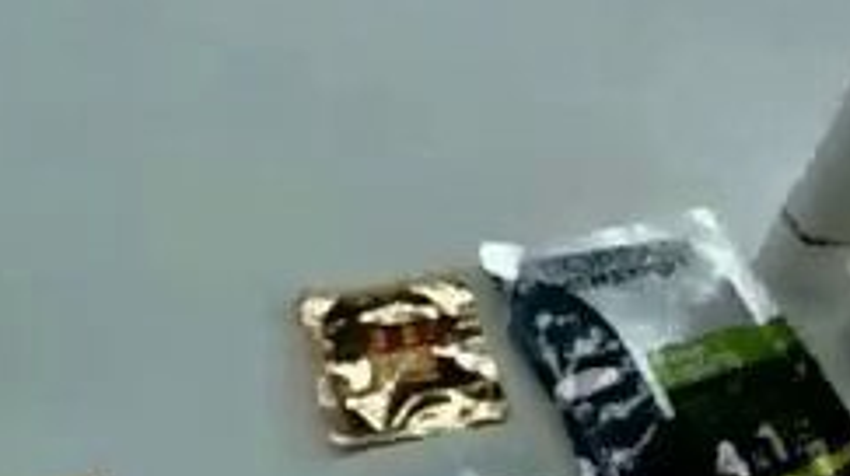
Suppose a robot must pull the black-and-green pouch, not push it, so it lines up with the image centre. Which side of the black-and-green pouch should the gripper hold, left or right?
left

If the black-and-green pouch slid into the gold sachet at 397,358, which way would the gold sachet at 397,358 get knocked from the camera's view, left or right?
left

